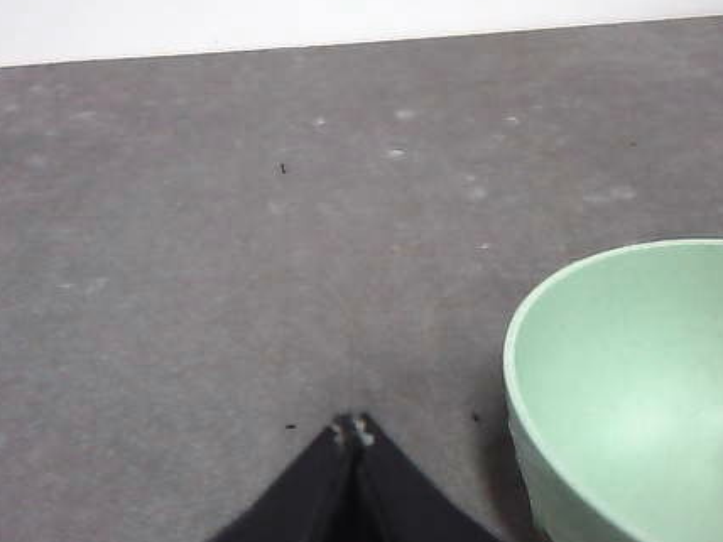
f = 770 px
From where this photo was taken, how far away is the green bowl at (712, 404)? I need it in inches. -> Around 11.0 in.
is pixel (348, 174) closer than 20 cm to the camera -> no
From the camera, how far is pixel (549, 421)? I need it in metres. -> Somewhere near 0.247 m.
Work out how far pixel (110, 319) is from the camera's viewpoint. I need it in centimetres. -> Roughly 37.5 cm.
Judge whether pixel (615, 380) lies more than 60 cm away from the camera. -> no
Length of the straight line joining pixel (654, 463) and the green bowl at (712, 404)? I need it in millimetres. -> Just about 32 mm.
